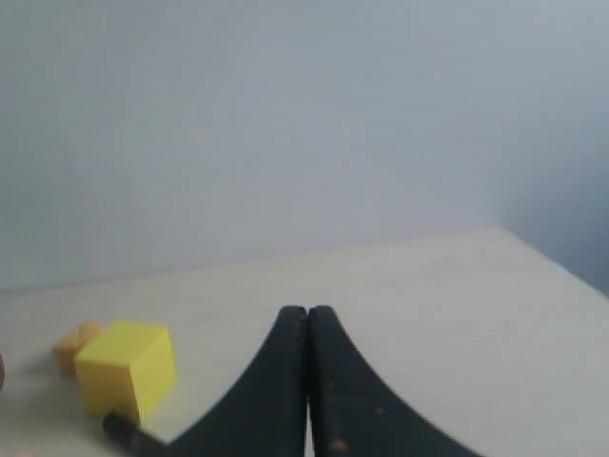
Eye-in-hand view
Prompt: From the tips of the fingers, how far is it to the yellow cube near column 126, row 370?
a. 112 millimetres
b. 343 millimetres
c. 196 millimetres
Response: b.

